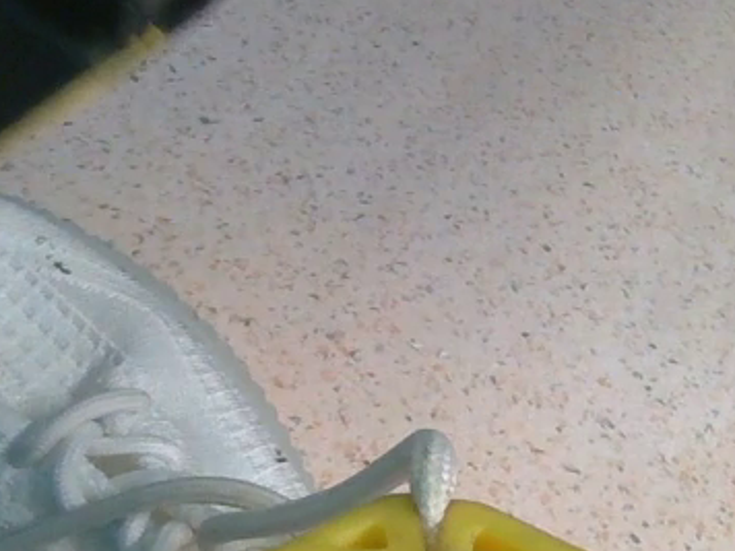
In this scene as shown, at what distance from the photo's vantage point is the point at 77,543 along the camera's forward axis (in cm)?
17.9

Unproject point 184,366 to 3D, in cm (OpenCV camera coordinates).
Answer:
(-4.8, 2.4, 21.8)

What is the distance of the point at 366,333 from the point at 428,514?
19.3cm

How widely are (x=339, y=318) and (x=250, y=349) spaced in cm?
3.4

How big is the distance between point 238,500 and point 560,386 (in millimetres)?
147

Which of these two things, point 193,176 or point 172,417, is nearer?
point 172,417

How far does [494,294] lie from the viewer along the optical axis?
0.306m

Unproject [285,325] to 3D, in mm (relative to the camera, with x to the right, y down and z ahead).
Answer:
(-26, 16, 269)

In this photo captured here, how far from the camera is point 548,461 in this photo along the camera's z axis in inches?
10.71

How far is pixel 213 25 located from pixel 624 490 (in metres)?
0.244

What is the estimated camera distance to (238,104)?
31.8cm

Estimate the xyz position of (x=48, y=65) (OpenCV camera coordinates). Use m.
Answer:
(-0.059, -0.039, 0.152)

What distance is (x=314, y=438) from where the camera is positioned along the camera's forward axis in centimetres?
24.9

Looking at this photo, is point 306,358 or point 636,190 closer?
point 306,358

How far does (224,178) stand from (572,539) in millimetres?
173

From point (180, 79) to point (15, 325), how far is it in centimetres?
13.8

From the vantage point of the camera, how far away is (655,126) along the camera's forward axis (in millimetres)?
404

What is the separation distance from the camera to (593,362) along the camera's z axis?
0.992ft

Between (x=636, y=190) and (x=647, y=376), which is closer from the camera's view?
(x=647, y=376)

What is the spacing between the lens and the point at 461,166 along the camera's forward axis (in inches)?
13.37

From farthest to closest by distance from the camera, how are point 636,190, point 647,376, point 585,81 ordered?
point 585,81
point 636,190
point 647,376

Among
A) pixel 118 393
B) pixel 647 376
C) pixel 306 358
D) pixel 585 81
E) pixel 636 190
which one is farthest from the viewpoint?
pixel 585 81

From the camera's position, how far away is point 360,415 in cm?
25.9
